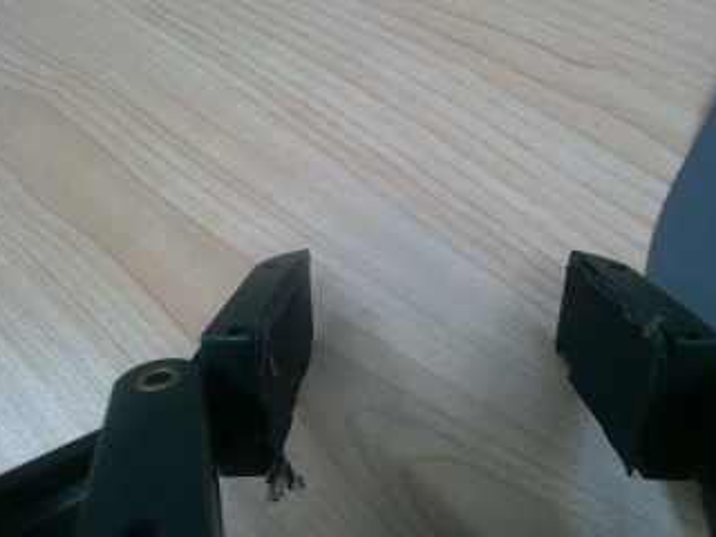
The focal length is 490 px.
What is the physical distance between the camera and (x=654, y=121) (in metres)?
0.14

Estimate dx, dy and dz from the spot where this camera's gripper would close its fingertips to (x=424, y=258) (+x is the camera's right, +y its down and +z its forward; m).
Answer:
(0.000, -0.009, 0.008)

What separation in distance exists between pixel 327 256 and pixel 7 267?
8.0 centimetres

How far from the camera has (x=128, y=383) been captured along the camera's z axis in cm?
6.6

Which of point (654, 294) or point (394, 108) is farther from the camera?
point (394, 108)

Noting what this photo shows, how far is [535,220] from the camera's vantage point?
12.3 centimetres

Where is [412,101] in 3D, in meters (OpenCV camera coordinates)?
(0.017, -0.051, 0.147)

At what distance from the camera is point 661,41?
15.5cm

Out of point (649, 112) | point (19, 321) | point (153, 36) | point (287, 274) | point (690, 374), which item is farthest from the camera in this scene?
point (153, 36)

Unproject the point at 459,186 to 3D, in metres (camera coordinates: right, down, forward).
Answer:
(0.028, -0.022, 0.130)

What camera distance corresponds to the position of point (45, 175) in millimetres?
140

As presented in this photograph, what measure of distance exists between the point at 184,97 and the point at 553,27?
0.406 ft

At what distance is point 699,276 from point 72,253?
0.504 feet

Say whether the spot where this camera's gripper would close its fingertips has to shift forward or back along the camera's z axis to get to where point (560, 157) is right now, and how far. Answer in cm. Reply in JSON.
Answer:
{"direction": "forward", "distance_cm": 2.2}

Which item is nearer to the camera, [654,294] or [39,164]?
[654,294]

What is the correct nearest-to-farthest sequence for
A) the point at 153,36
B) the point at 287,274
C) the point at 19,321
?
the point at 287,274 < the point at 19,321 < the point at 153,36

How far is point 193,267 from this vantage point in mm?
123

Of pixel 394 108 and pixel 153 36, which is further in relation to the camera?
pixel 153 36

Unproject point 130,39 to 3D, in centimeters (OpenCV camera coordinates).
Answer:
(-7.6, -7.8, 16.9)

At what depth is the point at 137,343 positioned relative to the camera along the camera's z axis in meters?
0.11

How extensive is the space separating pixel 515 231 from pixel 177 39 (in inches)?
5.11

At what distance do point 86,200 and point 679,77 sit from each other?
18.0 cm

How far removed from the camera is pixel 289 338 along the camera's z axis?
81 millimetres

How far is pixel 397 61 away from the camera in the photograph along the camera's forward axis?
0.513ft

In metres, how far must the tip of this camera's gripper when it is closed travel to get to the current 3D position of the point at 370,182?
0.04

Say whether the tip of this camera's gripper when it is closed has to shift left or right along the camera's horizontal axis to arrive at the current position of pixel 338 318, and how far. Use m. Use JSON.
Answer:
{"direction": "left", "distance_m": 0.020}

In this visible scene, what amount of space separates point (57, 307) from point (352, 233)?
2.85 inches
